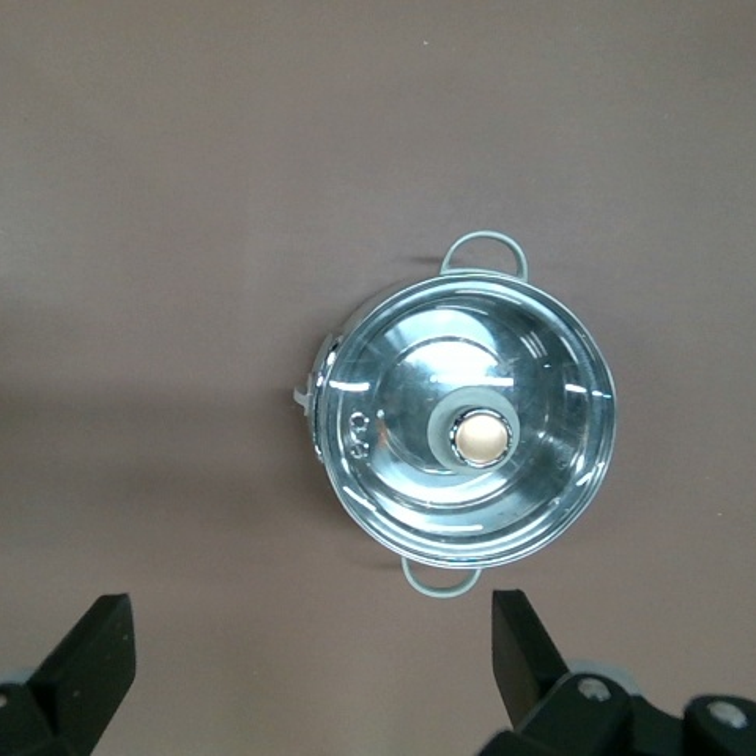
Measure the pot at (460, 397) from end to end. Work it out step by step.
Physical span ≈ 25.4 cm
Endpoints: (375, 298), (554, 537)
Span in the image = √((554 − 375)² + (537 − 298)²) = 299 px
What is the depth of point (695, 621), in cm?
63.2
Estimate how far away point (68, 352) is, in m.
0.606
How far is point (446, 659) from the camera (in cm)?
63.4
